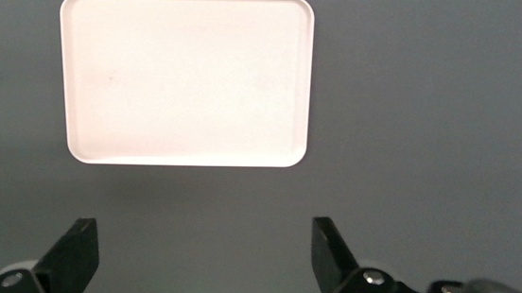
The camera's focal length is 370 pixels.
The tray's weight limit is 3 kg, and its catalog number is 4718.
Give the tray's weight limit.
3 kg

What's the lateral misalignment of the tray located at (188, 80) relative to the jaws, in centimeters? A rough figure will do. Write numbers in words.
left: five centimetres

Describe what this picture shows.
An empty, pale pinkish-white rectangular tray with rounded corners lies on a plain dark gray surface, with two black gripper fingers reaching in from the bottom of the view.

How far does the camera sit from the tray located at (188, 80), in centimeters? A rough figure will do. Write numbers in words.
fifty-six centimetres

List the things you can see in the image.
A pale rectangular tray, a dark gray surface and two black gripper fingers.

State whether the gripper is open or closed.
The gripper is open.

